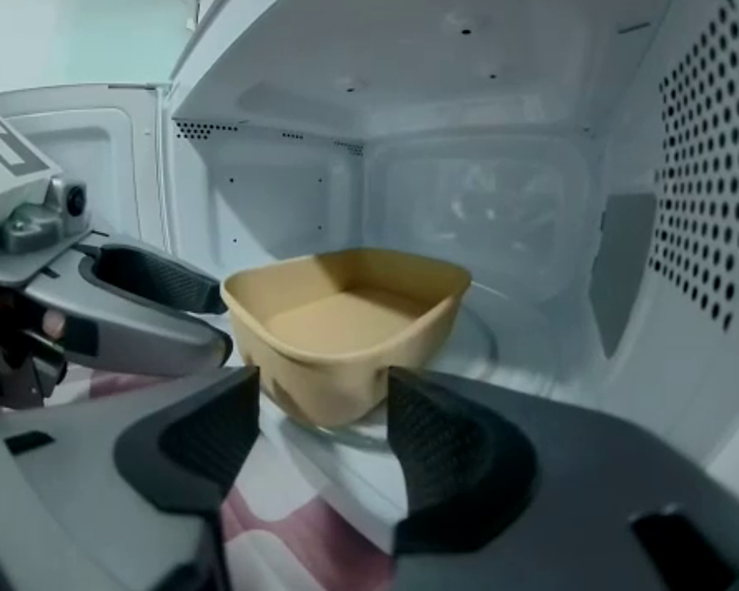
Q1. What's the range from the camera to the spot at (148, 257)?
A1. 129 millimeters

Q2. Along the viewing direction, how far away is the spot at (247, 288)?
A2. 141 millimeters

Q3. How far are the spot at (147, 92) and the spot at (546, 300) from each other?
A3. 438 millimeters

